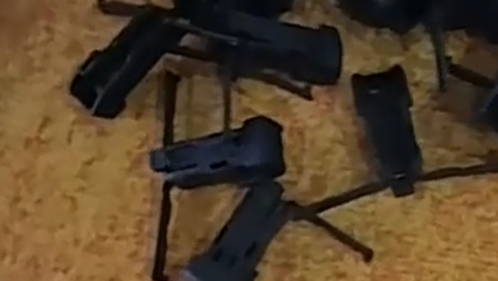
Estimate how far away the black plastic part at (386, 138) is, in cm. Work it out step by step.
Opposite edges: (376, 72), (404, 195)
Actual size: about 4.8 cm
Apparent size = sqrt((404 - 376)^2 + (195 - 72)^2) = 126 px
Focal length: about 790 px
Distance = focal length * actual size / apparent size = 790 * 4.8 / 126 = 30.1 cm
